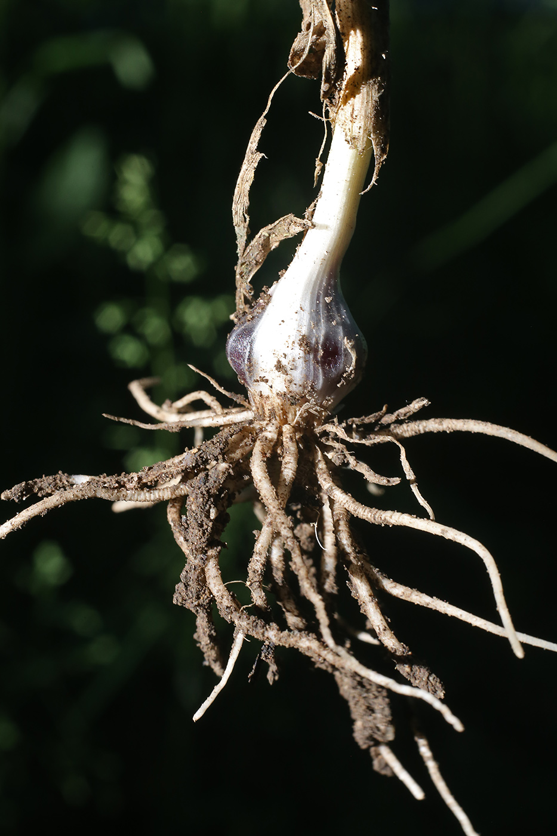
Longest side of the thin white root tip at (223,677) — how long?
Roughly 2.6 cm at its longest.
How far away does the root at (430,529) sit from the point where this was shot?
Estimated at 18.4 cm.
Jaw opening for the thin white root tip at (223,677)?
Somewhere near 0.2 cm.
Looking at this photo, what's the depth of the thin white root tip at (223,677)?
Maybe 18.2 cm.
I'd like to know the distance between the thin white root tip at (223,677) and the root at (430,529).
Around 6.6 cm, point to point.
